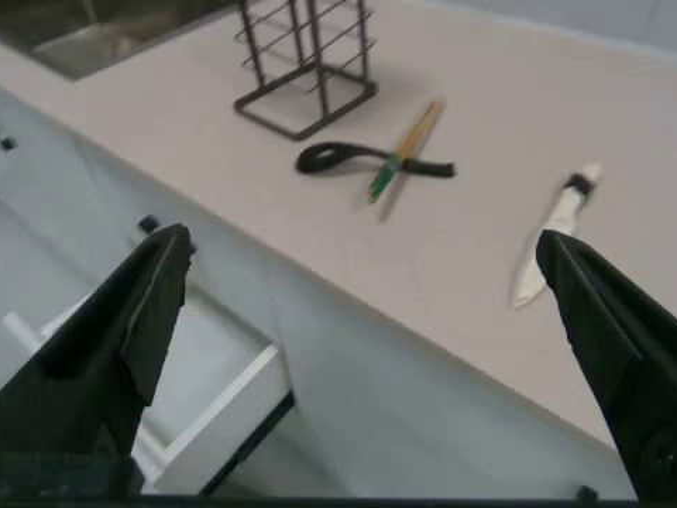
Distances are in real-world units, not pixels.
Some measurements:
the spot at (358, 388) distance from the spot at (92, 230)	71.5 cm
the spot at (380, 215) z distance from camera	44.2 cm
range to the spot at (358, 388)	54.1 cm
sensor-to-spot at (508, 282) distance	38.8 cm
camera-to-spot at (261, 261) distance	47.0 cm
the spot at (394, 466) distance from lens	66.3 cm
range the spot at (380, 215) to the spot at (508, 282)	13.2 cm
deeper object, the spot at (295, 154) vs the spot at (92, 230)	the spot at (92, 230)
